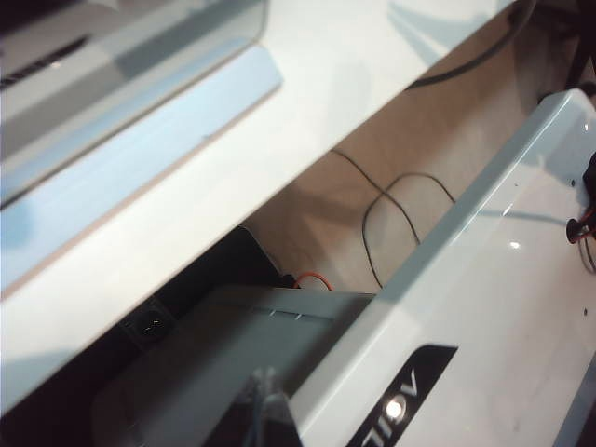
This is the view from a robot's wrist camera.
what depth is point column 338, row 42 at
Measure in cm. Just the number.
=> 19.3
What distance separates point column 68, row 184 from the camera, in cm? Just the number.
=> 12.5
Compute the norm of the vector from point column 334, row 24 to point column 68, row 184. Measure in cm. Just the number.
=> 13.3
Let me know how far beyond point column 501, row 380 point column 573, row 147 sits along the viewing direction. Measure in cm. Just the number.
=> 4.5
